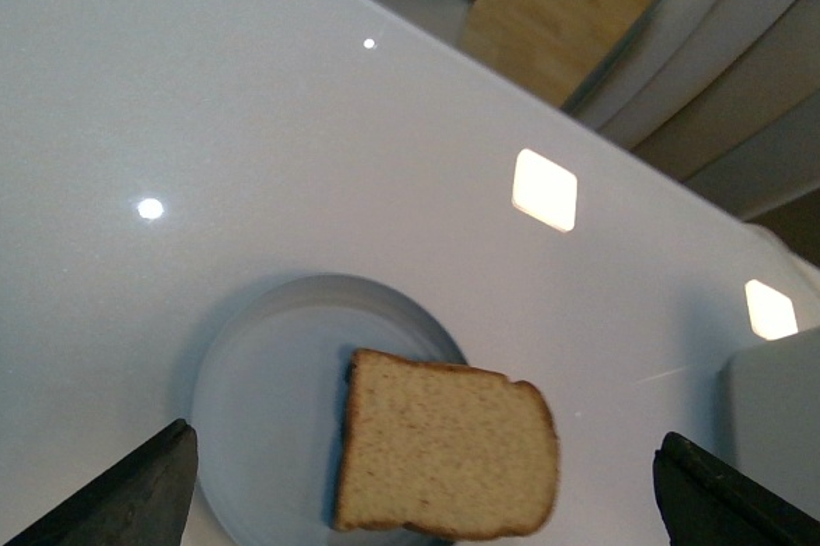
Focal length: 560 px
Lateral offset, tool tip to the bread (m)? Answer: right 0.036 m
How far vertically does the bread sit from the gripper's forward line, in the gripper's own frame (m)? Answer: down 0.172 m
